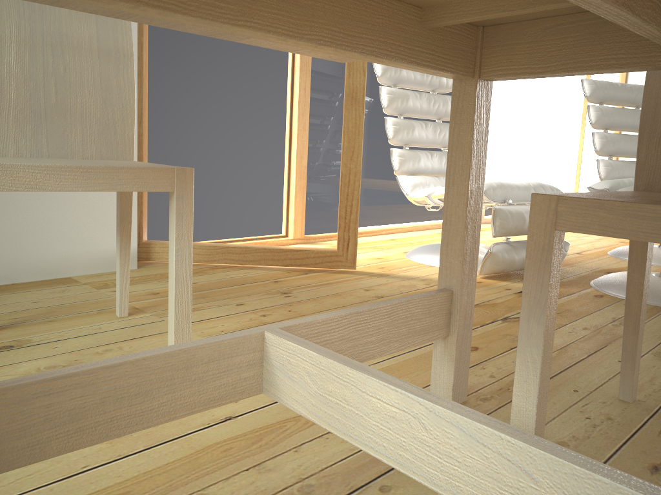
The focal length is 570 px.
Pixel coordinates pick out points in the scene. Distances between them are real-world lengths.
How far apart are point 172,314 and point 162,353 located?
1.81 feet

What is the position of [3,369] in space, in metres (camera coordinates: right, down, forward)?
(-0.69, 0.29, 1.20)

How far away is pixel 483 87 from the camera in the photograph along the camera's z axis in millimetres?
1049

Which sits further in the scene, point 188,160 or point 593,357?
point 188,160

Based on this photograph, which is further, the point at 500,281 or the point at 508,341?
the point at 500,281

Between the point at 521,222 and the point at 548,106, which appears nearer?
the point at 521,222

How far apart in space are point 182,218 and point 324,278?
1074mm

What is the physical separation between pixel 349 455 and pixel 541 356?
0.34 metres

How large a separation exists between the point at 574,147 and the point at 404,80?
3238mm

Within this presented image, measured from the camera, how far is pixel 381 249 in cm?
297

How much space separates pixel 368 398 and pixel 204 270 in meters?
1.69

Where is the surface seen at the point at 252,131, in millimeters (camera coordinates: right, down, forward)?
(-310, -390, 2264)

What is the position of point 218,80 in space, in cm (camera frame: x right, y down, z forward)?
(-44, -59, 224)

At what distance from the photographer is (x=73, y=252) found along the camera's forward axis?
6.71 feet

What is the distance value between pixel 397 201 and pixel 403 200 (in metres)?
0.05

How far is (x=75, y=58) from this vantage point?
1.40 metres

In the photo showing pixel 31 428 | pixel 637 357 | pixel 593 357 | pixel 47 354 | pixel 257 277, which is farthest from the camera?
pixel 257 277

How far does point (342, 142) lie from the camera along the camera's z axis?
226cm

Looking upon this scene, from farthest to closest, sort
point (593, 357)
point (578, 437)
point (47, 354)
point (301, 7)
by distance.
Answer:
point (593, 357) > point (47, 354) > point (578, 437) > point (301, 7)

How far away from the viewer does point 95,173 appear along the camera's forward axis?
1.10 metres

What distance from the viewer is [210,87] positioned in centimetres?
224

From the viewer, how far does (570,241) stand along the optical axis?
11.8 feet

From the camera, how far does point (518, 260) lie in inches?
93.6
